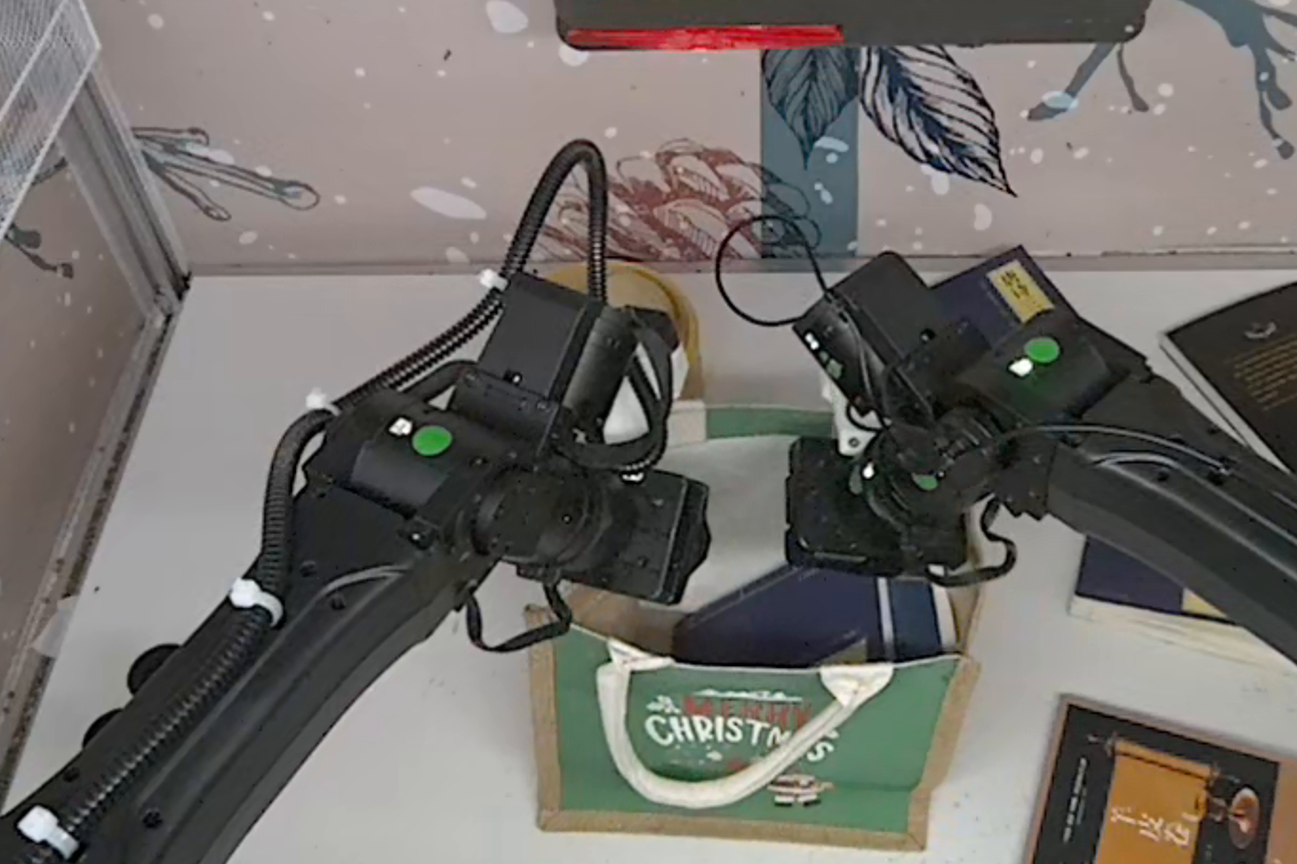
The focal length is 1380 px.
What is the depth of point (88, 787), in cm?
44.5
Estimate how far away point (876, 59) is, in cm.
113.5
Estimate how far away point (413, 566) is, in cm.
52.0
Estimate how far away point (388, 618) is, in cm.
50.9
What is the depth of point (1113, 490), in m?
0.56
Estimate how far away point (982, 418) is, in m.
0.59
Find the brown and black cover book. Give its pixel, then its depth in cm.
(1191, 845), 87.9 cm
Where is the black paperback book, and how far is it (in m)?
(1284, 348), 1.150 m
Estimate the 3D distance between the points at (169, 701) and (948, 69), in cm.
85.1
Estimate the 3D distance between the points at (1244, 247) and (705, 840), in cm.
74.6
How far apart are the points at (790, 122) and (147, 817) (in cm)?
84.6
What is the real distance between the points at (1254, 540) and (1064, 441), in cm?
8.4
